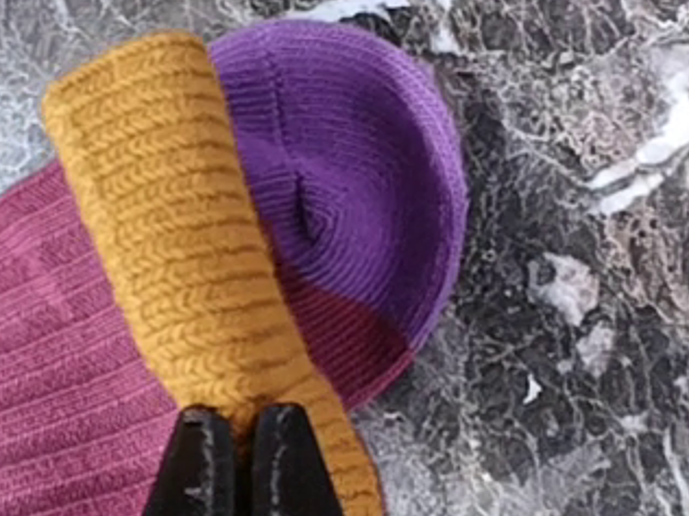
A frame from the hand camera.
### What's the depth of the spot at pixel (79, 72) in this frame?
Roughly 9.2 centimetres from the viewpoint.

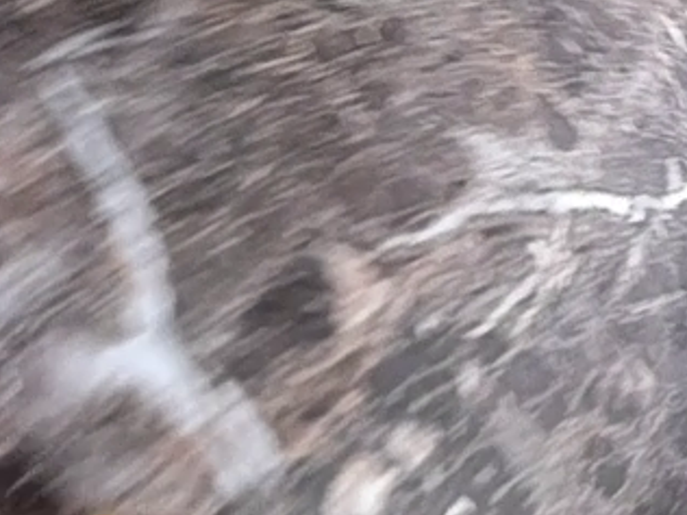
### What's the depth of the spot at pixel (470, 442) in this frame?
Roughly 13.6 centimetres from the viewpoint.

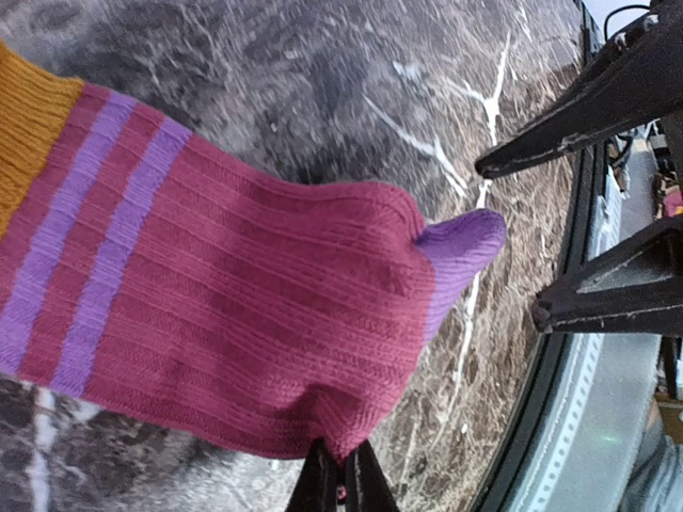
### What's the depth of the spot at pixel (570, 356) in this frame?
Roughly 23.6 centimetres from the viewpoint.

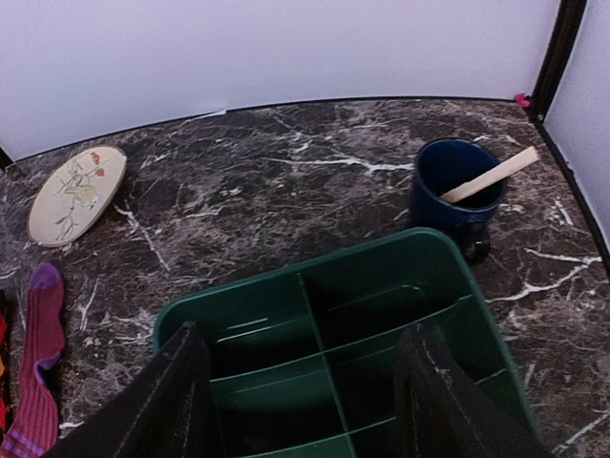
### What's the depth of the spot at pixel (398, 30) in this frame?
Roughly 39.5 centimetres from the viewpoint.

